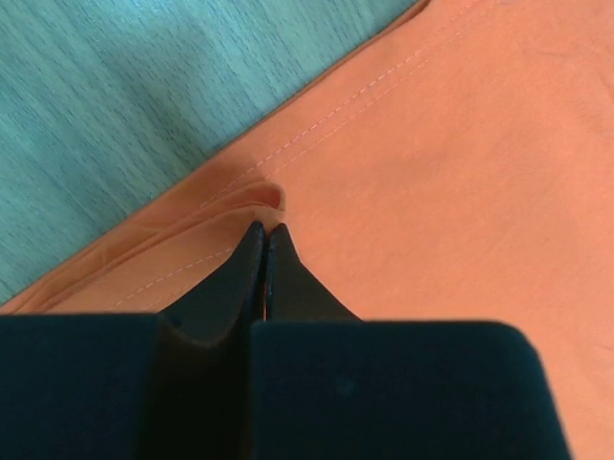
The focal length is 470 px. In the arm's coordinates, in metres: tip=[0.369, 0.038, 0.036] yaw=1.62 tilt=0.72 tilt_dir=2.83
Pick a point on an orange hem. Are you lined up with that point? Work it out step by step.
Orange hem: pixel (406, 74)
Where the gripper would land if it went straight down: (254, 218)
Offset right in the picture ≈ 0.058 m
Offset up in the picture ≈ 0.050 m
Picture right, in the arm's axes = (cos(yaw), sin(yaw)) = (cos(1.62), sin(1.62)) = (-0.049, 0.999)
Picture up, in the arm's axes = (-sin(yaw), cos(yaw)) = (-0.999, -0.049)
Move = offset right × picture right + offset up × picture up = 0.058 × (-0.049, 0.999) + 0.050 × (-0.999, -0.049) = (-0.053, 0.055) m
Target = tip + move = (0.369, 0.038) + (-0.053, 0.055) = (0.316, 0.093) m
Length of the move = √((-0.053)² + 0.055²) = 0.076 m
Lined up (within 0.02 m)? 0.076 ≥ 0.02, so no
